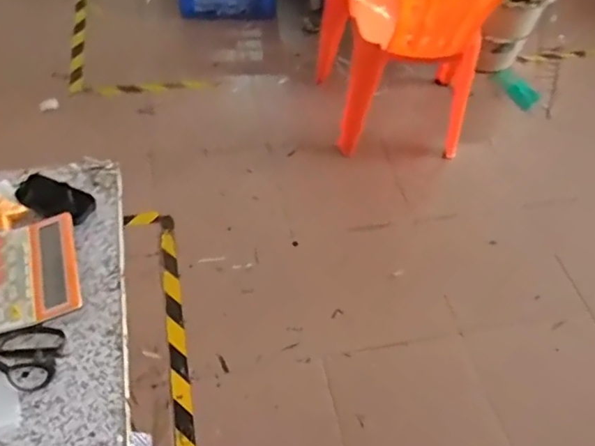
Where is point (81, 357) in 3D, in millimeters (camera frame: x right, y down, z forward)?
(-256, 159, 656)

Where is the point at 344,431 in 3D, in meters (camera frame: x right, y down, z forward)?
(0.112, 0.499, 1.336)

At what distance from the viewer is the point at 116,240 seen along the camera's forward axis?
75.7cm

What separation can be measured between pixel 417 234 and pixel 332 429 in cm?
64.4

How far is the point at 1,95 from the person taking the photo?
200.2cm

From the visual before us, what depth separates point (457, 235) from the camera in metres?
1.691

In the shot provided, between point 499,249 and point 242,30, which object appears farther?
point 242,30

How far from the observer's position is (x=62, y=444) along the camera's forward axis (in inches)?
23.49

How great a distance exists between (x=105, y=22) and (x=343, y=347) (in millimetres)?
1622

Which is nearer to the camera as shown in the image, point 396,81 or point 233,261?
point 233,261

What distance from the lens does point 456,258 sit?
163.7cm

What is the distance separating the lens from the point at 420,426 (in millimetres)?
1345

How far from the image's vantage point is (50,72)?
2.060m

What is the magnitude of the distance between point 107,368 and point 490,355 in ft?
3.501

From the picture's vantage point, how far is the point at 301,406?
4.448ft

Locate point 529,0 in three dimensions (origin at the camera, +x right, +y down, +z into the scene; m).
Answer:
(0.818, -0.787, 1.983)

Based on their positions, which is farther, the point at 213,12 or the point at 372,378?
the point at 213,12

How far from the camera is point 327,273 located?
5.305ft

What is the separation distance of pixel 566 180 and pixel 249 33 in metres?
1.331

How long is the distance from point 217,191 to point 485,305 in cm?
86.0

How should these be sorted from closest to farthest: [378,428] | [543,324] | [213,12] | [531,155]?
1. [378,428]
2. [543,324]
3. [531,155]
4. [213,12]

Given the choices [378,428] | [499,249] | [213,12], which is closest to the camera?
[378,428]

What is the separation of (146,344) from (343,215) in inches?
26.93
